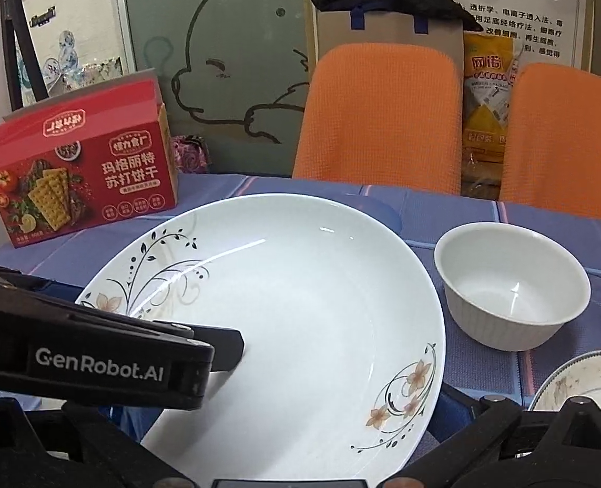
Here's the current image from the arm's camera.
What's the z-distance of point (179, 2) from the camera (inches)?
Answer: It's about 51.7 in away.
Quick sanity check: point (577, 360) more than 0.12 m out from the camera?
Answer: yes
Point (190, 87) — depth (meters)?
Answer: Maybe 1.508 m.
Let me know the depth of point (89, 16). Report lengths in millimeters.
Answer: It's roughly 1436 mm from the lens.
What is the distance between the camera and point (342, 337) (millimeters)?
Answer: I'd estimate 150 mm.
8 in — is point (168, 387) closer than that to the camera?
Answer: yes
